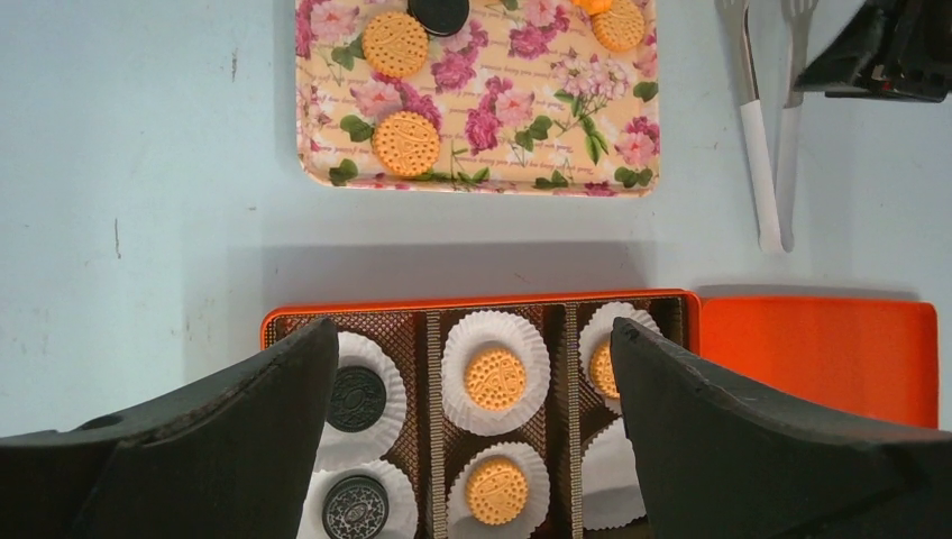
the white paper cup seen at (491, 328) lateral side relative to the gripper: right
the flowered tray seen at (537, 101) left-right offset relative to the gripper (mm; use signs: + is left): -51
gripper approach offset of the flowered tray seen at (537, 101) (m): 0.279
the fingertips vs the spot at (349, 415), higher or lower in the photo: higher
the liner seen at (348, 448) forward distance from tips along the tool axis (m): 0.037
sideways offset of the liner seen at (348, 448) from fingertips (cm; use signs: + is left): 9.0
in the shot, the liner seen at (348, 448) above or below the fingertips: below
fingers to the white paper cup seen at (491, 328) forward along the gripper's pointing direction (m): 0.119
